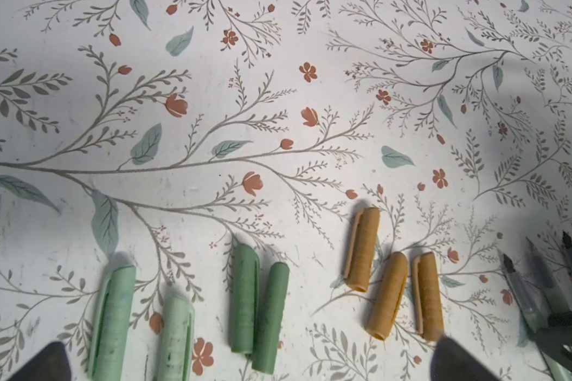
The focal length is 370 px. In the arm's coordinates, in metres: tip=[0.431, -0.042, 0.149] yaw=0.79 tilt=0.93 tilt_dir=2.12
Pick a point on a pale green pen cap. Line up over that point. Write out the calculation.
Pale green pen cap: pixel (119, 285)
Going straight down, the gripper lands at: (180, 341)
Offset right in the image ≈ -0.035 m
Offset up in the image ≈ 0.026 m
Image right, in the arm's axes = (cos(yaw), sin(yaw)) = (cos(0.79), sin(0.79)) = (0.704, 0.710)
Image up, in the arm's axes = (-sin(yaw), cos(yaw)) = (-0.710, 0.704)
Move = offset right × image right + offset up × image up = -0.035 × (0.704, 0.710) + 0.026 × (-0.710, 0.704) = (-0.043, -0.007) m
New position = tip + move = (0.431, -0.042) + (-0.043, -0.007) = (0.388, -0.049) m
Distance to move = √((-0.043)² + (-0.007)²) = 0.044 m
Lined up before the move (within 0.02 m)? 0.044 ≥ 0.02, so no
